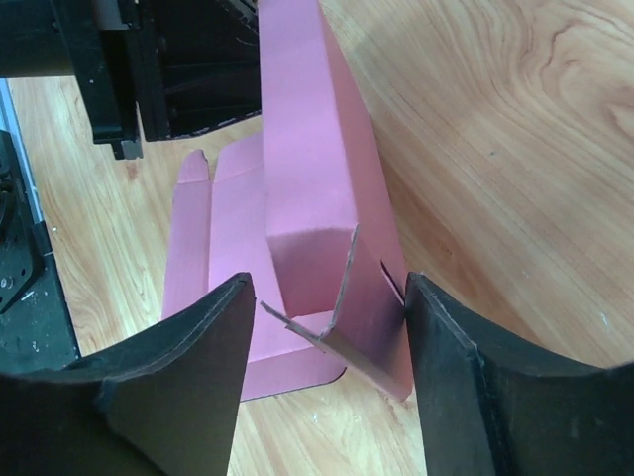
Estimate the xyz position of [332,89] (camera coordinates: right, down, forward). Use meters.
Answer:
(0.005, -0.049, 0.139)

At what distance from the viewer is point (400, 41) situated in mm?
232

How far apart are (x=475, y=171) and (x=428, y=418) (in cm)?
12.6

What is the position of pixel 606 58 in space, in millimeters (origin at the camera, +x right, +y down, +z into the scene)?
(124, -77, 177)

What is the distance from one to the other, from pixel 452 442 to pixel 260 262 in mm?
165

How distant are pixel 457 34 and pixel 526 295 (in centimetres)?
13.5

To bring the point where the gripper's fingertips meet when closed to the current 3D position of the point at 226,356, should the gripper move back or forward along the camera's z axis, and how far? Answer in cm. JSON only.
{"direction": "back", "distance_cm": 3.3}

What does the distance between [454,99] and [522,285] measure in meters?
0.096

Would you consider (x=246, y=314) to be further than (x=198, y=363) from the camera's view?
Yes

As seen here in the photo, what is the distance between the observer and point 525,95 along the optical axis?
0.192 metres

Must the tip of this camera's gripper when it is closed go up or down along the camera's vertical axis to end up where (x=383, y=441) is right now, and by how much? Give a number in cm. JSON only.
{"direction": "down", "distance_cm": 7.8}

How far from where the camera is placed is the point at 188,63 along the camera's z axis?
0.173m

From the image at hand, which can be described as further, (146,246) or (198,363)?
(146,246)

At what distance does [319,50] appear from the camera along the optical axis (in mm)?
148

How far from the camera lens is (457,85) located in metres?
0.210

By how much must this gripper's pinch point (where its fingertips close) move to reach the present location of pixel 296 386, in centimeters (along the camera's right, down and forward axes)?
(-0.8, 5.9, 7.0)

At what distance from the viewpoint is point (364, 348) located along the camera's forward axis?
123 millimetres

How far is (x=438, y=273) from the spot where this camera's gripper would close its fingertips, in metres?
0.077

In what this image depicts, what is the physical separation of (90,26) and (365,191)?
0.099 metres

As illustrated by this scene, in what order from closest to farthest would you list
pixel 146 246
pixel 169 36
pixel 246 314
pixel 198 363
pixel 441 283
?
pixel 198 363 → pixel 246 314 → pixel 169 36 → pixel 441 283 → pixel 146 246

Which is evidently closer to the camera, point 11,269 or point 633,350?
point 633,350

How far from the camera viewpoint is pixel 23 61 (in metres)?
0.143

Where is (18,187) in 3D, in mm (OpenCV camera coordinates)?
(-293, -49, 420)

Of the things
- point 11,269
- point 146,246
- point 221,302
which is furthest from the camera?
point 11,269

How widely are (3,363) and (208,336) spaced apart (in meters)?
0.383

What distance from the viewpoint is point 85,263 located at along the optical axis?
13.79 inches

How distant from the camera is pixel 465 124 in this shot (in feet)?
0.670
